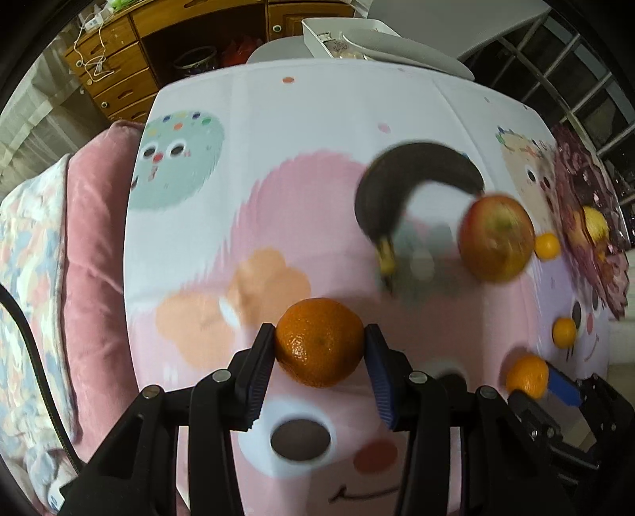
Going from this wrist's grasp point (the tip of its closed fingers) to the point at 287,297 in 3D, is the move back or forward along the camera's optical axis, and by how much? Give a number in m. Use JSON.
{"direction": "forward", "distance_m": 0.025}

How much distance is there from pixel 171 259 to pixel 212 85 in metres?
0.20

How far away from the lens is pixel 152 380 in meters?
0.14

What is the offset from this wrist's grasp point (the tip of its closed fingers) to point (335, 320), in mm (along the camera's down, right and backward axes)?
(-12, 9, 22)

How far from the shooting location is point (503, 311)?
16.4 cm

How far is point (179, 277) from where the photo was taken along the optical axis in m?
0.15

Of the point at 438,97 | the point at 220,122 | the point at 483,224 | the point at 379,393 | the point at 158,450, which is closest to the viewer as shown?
the point at 158,450

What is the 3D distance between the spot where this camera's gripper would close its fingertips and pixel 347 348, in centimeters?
2.9

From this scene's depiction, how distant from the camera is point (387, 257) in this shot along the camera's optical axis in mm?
155

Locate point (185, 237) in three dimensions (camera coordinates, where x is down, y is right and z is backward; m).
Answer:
(-0.024, -0.095, -0.158)

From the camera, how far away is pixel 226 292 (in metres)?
0.15

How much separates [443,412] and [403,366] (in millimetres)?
28

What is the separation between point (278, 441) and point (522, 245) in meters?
0.21

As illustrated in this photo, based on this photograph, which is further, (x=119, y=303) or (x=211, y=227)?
(x=119, y=303)

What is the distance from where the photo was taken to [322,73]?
20.3 centimetres

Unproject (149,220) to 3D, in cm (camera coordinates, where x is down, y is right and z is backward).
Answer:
(-3.9, -13.2, -15.9)

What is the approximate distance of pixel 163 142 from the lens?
0.569 ft

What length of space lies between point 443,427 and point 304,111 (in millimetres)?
237

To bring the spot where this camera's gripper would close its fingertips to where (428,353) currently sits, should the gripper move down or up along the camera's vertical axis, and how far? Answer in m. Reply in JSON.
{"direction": "down", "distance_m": 0.025}

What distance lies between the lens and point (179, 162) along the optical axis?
0.17 meters

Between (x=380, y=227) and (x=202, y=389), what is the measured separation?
0.440ft

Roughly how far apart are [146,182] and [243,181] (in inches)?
3.67

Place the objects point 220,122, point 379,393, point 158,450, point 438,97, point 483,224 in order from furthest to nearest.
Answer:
point 438,97 → point 220,122 → point 483,224 → point 379,393 → point 158,450

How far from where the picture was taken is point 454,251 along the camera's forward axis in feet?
0.56

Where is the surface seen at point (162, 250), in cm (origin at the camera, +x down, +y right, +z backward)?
(-1.4, -11.3, -15.5)

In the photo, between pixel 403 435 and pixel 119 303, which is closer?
pixel 403 435

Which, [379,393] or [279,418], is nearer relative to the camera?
[379,393]
